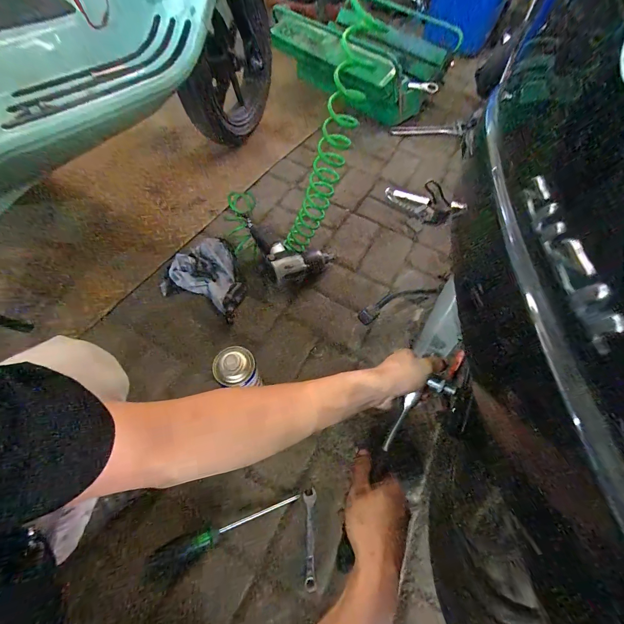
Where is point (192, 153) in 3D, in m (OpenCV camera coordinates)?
(-0.431, -0.572, 1.081)

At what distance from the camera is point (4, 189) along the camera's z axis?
1.585ft

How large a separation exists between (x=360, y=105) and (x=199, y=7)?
22.26 inches

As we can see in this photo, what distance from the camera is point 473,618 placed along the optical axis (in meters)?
0.290

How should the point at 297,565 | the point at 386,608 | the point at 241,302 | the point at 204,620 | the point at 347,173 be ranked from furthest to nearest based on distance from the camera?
the point at 347,173
the point at 241,302
the point at 297,565
the point at 204,620
the point at 386,608

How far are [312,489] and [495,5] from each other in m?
2.175

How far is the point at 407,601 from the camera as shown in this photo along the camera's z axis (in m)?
0.492

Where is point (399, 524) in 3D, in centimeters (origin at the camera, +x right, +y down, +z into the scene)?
(8.5, 20.8, 29.3)

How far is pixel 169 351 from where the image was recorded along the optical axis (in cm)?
70.0

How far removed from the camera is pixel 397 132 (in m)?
1.236

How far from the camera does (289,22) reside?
113.8cm

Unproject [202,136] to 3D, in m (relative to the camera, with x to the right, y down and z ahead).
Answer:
(-0.371, -0.591, 1.012)

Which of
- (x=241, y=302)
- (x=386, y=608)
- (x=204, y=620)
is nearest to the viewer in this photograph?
(x=386, y=608)

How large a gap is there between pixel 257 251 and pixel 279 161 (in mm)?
513

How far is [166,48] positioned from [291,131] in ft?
2.066

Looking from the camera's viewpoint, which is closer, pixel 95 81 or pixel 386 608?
pixel 386 608

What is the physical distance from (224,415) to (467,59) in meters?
2.195

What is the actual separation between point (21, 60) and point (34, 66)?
22 millimetres

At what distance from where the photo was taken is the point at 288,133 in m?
1.129

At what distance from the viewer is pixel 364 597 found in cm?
25.1

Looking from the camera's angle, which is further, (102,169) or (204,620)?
(102,169)

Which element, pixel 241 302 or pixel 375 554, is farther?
pixel 241 302

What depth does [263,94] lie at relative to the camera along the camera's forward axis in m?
1.069
